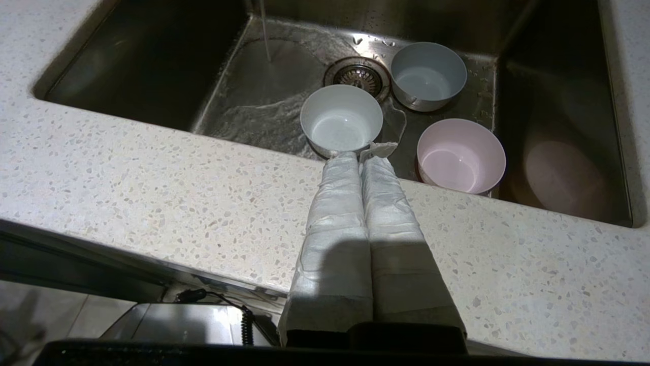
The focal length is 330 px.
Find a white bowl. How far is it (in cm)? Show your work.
Location: (341, 120)
Endpoints: (301, 126), (382, 110)
Span in pixels = sqrt((382 - 301)**2 + (126 - 110)**2) = 83 px
Real span ~ 12.8 cm
Depth = focal length * real span / span in pixels = 330 * 12.8 / 83 = 50.9 cm
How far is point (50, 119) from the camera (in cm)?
25.8
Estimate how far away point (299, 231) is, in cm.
22.2
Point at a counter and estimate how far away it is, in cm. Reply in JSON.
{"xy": [153, 173], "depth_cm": 23.6}
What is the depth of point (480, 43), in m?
0.580
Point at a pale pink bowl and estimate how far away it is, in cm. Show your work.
Location: (460, 156)
Endpoints: (417, 145), (506, 165)
Span in pixels = sqrt((506 - 417)**2 + (165 - 145)**2) = 91 px
Real span ~ 13.3 cm
Depth = focal length * real span / span in pixels = 330 * 13.3 / 91 = 48.2 cm
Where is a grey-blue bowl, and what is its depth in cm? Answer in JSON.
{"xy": [427, 74], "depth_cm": 57.6}
